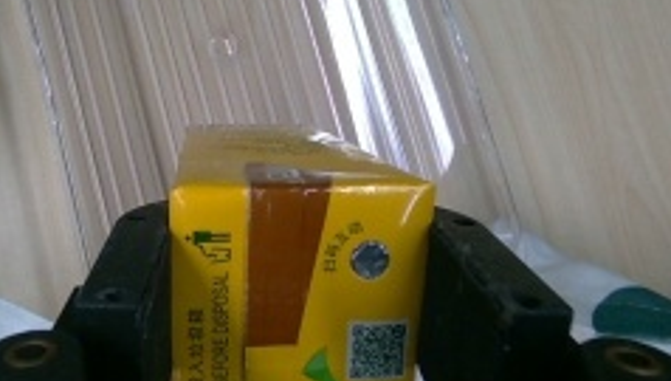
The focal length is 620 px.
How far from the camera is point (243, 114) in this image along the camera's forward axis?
297 millimetres

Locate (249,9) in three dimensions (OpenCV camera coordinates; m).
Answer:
(-0.044, -0.090, 0.306)

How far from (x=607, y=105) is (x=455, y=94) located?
80 mm

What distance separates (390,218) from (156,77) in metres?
0.237

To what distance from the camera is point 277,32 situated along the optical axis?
1.007 feet

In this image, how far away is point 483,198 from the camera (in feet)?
1.038

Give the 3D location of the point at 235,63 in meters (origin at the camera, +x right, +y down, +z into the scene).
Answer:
(-0.050, -0.063, 0.300)

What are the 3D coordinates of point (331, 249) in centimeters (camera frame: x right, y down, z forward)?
(-0.1, 0.8, 8.0)

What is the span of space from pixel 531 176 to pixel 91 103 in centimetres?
21.9

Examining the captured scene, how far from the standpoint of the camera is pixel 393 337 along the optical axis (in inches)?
3.33

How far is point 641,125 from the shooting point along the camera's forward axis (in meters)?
0.342

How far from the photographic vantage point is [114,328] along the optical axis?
63 mm

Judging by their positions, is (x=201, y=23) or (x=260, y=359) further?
(x=201, y=23)

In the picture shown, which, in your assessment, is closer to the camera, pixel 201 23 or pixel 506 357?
pixel 506 357

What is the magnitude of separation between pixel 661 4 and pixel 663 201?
105 millimetres

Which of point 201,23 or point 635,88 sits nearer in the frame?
point 201,23

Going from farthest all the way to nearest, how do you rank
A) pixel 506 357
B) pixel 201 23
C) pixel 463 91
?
pixel 463 91 → pixel 201 23 → pixel 506 357

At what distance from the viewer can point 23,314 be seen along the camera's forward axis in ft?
0.672

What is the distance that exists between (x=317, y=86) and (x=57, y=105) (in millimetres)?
127

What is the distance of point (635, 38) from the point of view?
13.74 inches

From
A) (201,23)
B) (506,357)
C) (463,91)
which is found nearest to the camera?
(506,357)

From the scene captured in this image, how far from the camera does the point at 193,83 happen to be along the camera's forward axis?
0.294 metres

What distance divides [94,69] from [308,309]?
9.64 inches
